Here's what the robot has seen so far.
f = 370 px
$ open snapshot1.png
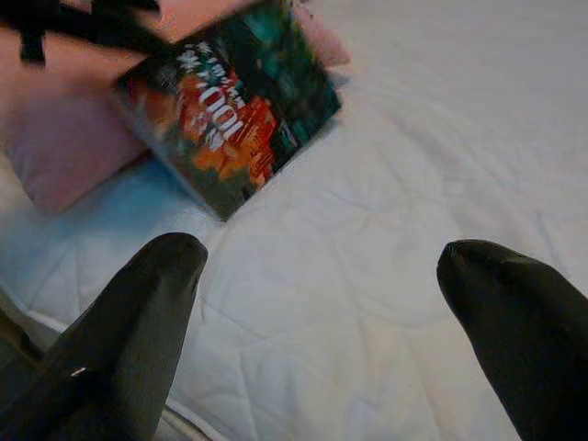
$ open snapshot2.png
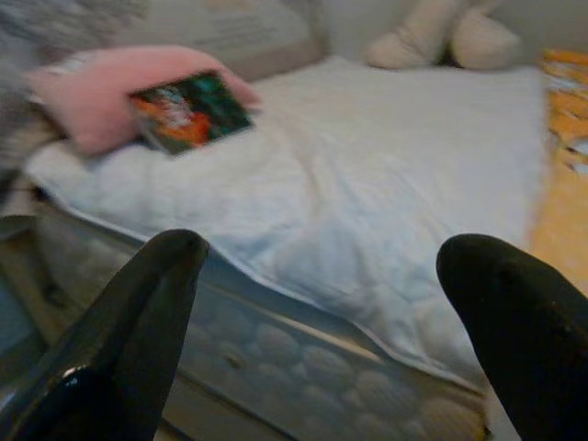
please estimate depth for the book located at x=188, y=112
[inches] Its depth is about 26.9 inches.
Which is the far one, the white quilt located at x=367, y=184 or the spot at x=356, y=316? The white quilt located at x=367, y=184, I'd say.
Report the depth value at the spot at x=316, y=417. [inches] Estimated at 18.3 inches.
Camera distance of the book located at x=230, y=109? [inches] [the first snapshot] Maybe 13.2 inches.
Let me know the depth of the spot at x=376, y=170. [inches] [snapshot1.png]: 14.2 inches, roughly.
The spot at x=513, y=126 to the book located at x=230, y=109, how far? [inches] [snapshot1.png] About 12.5 inches.
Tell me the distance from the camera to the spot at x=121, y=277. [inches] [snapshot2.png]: Maybe 2.9 inches.
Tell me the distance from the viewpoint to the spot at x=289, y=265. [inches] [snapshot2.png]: It's 16.6 inches away.
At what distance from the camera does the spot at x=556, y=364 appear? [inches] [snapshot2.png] It's about 2.5 inches away.
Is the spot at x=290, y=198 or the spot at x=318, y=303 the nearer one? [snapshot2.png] The spot at x=318, y=303 is closer.
